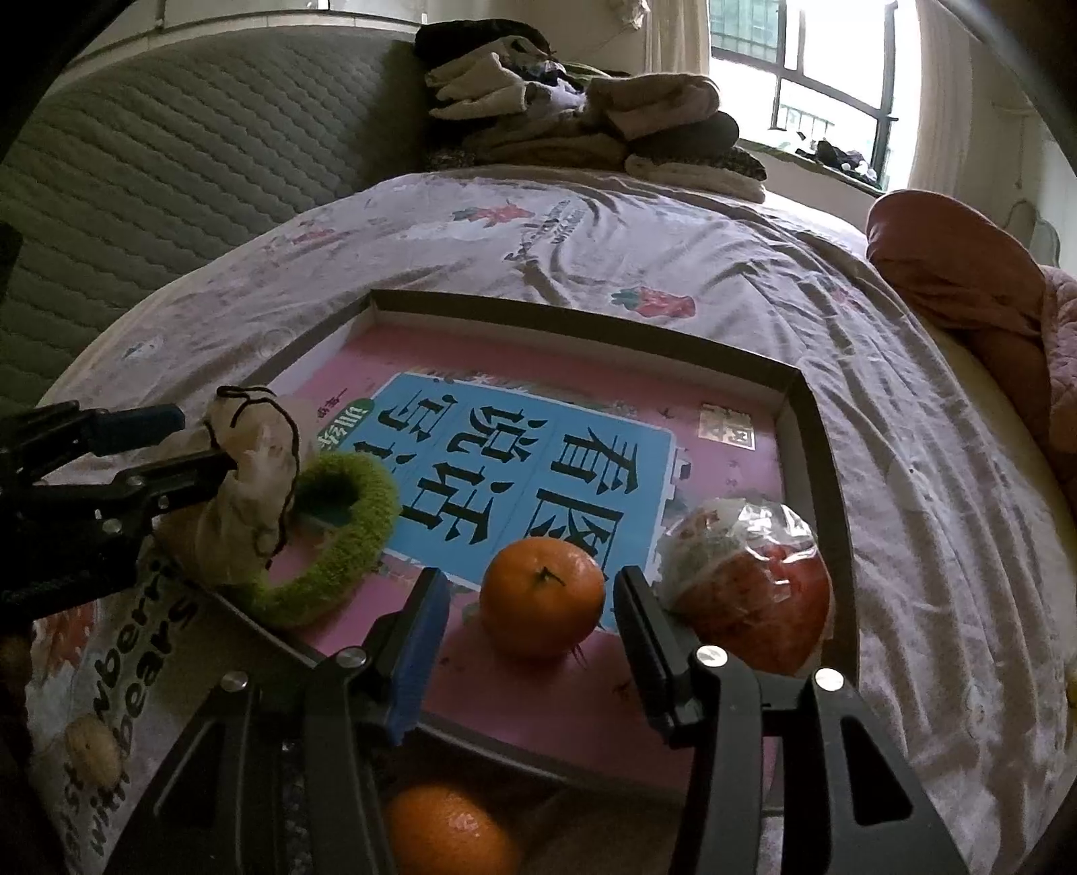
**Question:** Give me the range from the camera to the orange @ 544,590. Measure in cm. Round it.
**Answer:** Roughly 11 centimetres

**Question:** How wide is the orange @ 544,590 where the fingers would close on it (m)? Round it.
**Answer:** Roughly 0.04 metres

